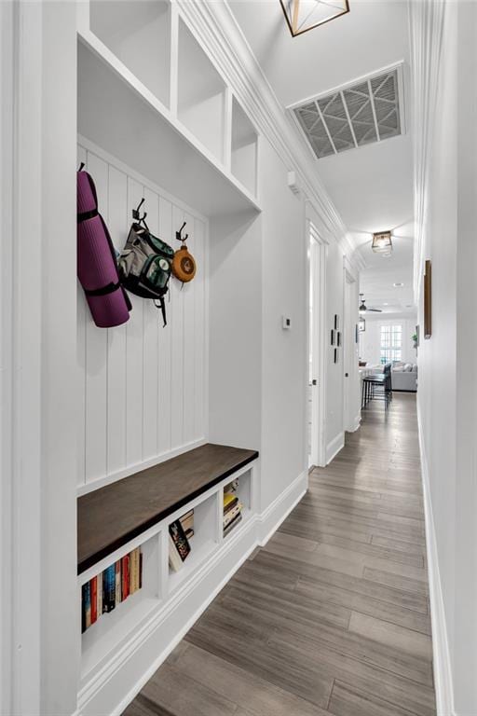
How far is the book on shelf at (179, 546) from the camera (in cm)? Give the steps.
Opposite edges: (176, 520), (177, 570)
True size ≈ 23.8 cm
Size in pixels = √((177 - 176)² + (570 - 520)²) = 50 px
Focal length ≈ 340 px
Depth = focal length · true size / size in pixels = 340 · 23.8 / 50 = 161.8 cm
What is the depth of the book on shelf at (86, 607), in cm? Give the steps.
Opposite edges: (86, 583), (86, 630)
True size ≈ 16.1 cm
Size in pixels = 630 - 583 = 47 px
Depth = focal length · true size / size in pixels = 340 · 16.1 / 47 = 116.5 cm
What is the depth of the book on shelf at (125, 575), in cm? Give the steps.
Opposite edges: (125, 556), (125, 599)
True size ≈ 16.7 cm
Size in pixels = 599 - 556 = 43 px
Depth = focal length · true size / size in pixels = 340 · 16.7 / 43 = 132.0 cm
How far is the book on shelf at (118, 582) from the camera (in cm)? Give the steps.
Opposite edges: (118, 560), (118, 604)
True size ≈ 16.3 cm
Size in pixels = 604 - 560 = 44 px
Depth = focal length · true size / size in pixels = 340 · 16.3 / 44 = 126.0 cm
